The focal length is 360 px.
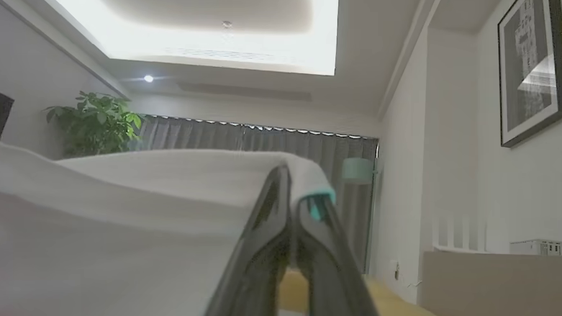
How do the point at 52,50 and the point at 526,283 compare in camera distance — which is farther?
the point at 52,50

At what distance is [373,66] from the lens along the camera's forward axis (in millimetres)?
2994

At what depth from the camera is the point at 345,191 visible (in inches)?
145.44

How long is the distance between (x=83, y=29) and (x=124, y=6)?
1.531 ft

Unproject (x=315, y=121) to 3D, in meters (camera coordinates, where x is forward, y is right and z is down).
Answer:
(3.967, 0.389, -0.414)

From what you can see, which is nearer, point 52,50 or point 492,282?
point 492,282

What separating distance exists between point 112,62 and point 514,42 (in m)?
3.634

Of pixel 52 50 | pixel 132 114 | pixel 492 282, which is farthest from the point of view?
pixel 132 114

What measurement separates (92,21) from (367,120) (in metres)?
2.840

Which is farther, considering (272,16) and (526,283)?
(272,16)

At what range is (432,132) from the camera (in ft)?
6.199

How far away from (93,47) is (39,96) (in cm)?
69.8

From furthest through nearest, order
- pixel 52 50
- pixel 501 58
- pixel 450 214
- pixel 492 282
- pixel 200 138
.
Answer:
pixel 200 138 > pixel 52 50 > pixel 450 214 > pixel 501 58 > pixel 492 282

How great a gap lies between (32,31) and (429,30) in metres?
3.070

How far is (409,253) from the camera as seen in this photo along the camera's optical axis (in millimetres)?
1934

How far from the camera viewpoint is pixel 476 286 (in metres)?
1.027

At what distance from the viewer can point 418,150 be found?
78.08 inches

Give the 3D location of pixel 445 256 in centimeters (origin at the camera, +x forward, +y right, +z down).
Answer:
(132.3, 62.1, 37.2)

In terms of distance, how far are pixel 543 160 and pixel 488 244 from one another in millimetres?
531

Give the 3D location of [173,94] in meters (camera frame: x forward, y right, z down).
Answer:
(4.296, -1.294, -0.767)

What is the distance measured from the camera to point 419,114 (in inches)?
81.85

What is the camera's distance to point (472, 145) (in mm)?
1845

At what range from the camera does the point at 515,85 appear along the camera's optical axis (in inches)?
56.36
